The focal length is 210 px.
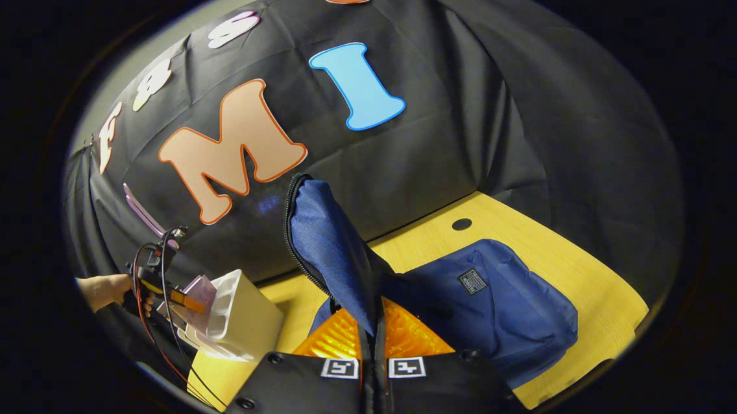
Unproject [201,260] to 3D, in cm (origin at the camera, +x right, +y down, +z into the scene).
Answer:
(-57.1, 19.8, 51.0)

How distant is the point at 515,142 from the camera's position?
1.663ft

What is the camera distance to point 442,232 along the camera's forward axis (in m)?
0.519

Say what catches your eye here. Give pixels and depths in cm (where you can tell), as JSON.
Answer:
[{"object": "blue schoolbag", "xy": [491, 306]}, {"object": "bookshelf", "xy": [238, 311], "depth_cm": 32.5}, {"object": "yellow table", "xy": [562, 261]}]

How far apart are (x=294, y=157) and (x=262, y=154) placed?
0.082m

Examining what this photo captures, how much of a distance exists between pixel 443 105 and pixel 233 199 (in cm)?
62.1

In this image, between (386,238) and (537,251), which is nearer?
(537,251)

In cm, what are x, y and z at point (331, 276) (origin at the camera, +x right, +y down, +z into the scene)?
(-1.9, 4.1, 10.2)

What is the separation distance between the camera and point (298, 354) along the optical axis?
6.1 cm

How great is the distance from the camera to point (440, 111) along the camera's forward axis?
1.558 feet

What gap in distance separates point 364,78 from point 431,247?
0.509 meters

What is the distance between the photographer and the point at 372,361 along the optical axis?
0.217ft

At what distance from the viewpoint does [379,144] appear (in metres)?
0.483

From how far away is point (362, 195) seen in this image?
1.737 feet

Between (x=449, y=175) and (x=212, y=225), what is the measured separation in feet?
2.308

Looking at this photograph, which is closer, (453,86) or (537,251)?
(537,251)

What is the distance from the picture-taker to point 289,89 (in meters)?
0.402
